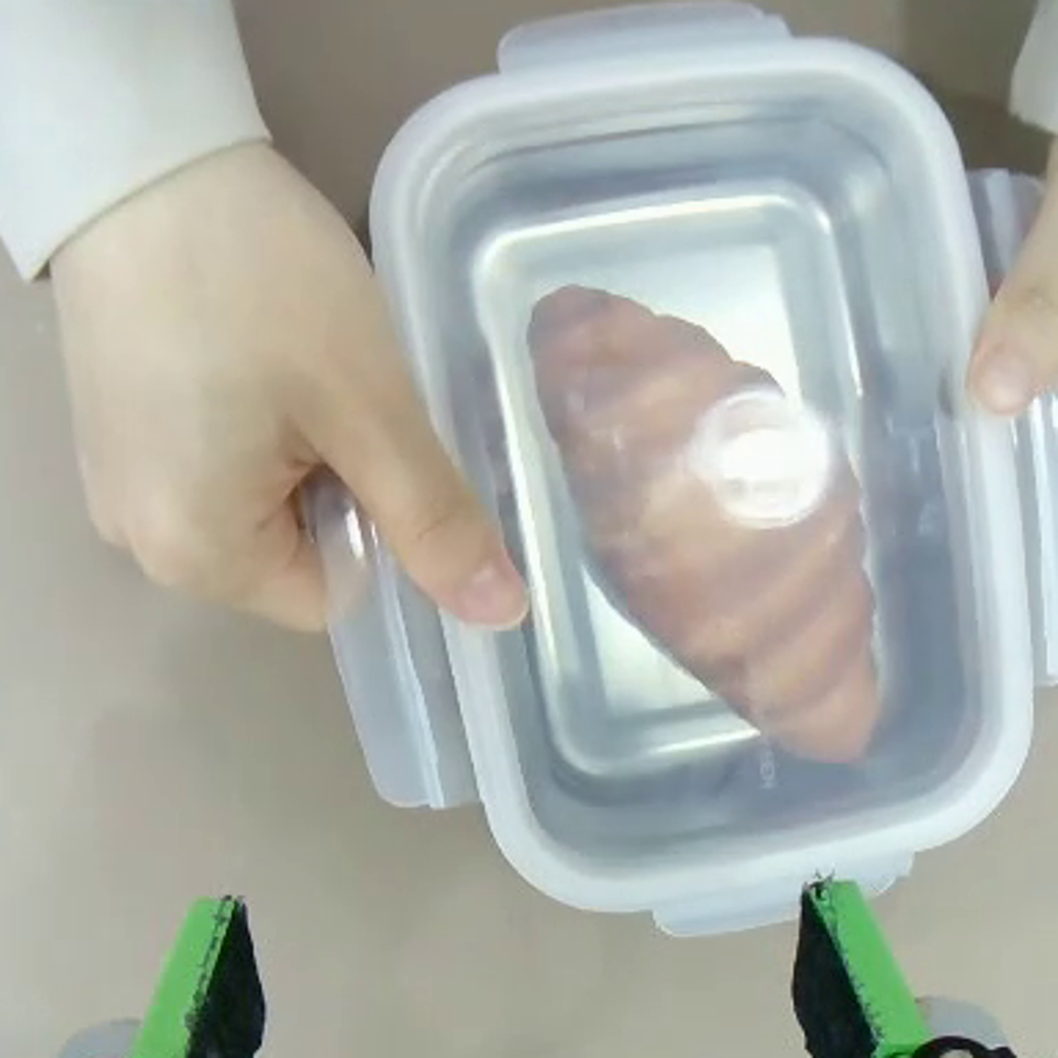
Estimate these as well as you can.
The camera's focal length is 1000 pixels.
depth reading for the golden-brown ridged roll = 9.7 inches
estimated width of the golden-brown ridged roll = 2.8 inches
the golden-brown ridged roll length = 4.9 inches
